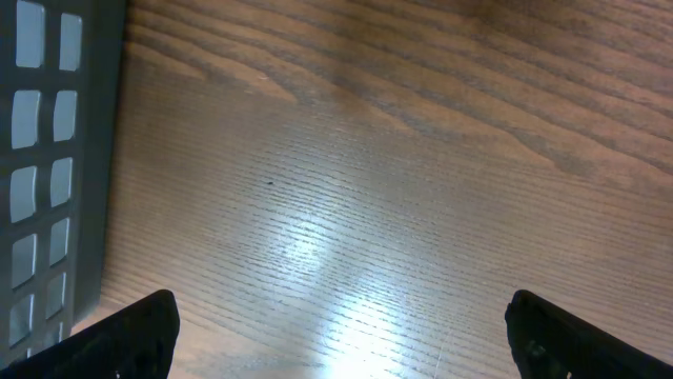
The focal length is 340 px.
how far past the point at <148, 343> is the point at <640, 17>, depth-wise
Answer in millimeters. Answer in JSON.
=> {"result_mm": 96}
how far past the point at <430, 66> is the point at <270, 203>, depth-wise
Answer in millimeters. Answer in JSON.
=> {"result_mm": 30}
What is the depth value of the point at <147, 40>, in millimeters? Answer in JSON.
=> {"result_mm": 213}
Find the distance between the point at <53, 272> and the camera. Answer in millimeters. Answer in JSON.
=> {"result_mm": 198}
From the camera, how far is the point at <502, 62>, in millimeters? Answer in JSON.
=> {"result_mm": 193}
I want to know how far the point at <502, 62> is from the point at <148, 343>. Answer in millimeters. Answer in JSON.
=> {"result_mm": 209}
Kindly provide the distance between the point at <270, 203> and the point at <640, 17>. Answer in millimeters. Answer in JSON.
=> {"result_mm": 235}
